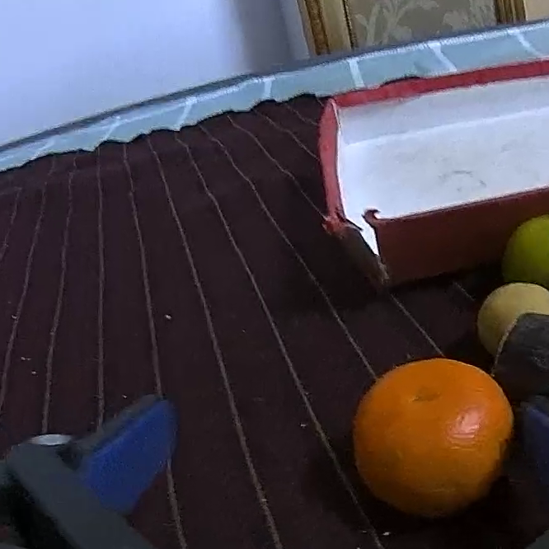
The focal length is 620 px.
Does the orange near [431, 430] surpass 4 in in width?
no
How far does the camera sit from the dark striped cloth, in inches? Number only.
12.4
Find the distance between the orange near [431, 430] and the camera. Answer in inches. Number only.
5.7
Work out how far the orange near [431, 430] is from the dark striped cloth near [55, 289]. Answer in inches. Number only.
9.8
